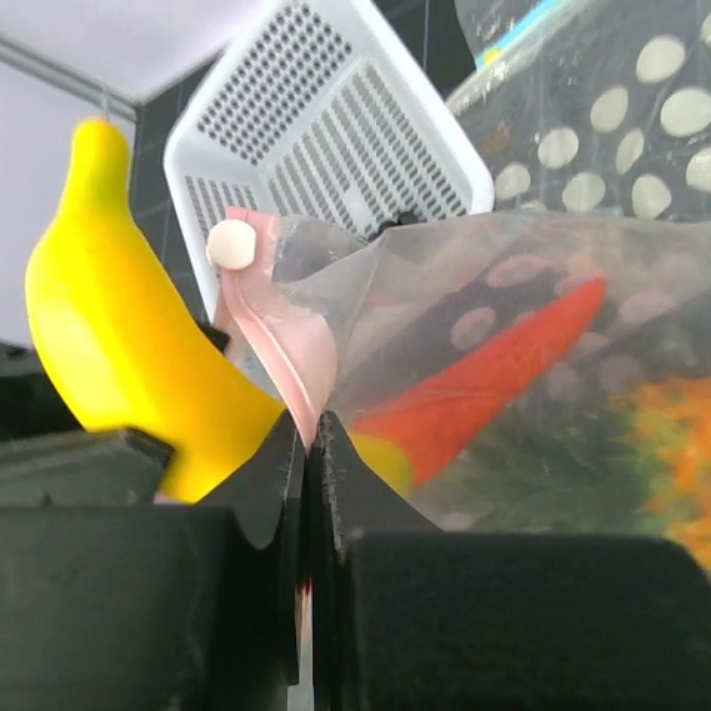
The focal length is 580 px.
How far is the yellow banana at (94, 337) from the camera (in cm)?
13.4
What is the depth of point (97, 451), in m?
0.13
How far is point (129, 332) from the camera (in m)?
0.13
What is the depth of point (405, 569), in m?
0.03
